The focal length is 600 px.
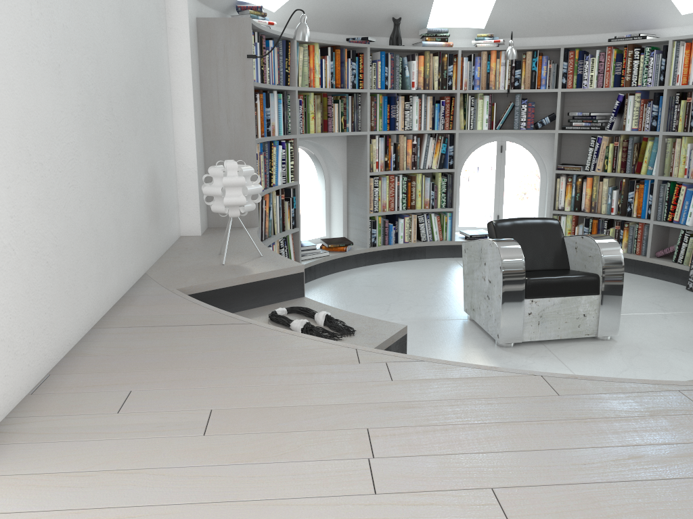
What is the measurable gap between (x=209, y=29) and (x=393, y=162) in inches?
95.7

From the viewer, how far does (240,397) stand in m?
1.65

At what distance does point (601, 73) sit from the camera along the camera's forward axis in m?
5.41

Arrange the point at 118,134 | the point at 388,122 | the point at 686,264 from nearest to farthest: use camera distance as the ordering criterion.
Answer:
the point at 118,134
the point at 686,264
the point at 388,122

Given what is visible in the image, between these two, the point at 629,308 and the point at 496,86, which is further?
the point at 496,86

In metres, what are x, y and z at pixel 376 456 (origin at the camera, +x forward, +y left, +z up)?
(1.37, -0.07, -0.49)

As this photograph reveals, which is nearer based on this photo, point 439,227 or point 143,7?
point 143,7

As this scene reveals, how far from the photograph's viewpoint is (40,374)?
177cm

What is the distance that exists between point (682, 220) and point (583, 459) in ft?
14.5

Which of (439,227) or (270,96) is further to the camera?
(439,227)

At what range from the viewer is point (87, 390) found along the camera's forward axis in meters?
1.70

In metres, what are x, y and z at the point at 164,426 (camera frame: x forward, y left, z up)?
(1.51, 0.46, -0.46)

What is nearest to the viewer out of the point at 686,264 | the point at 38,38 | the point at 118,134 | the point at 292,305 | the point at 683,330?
the point at 38,38

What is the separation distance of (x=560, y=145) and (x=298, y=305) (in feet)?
13.0

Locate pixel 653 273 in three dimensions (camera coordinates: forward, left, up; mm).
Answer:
(5325, -2724, -283)

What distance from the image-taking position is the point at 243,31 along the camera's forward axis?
384cm

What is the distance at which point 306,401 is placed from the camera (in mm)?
1628

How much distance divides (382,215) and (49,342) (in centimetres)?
455

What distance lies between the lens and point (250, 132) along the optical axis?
398cm

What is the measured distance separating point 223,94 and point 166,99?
1.64 feet

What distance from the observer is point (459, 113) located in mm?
5865

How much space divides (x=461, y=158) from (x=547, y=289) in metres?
2.75

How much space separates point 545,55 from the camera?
5.87 meters
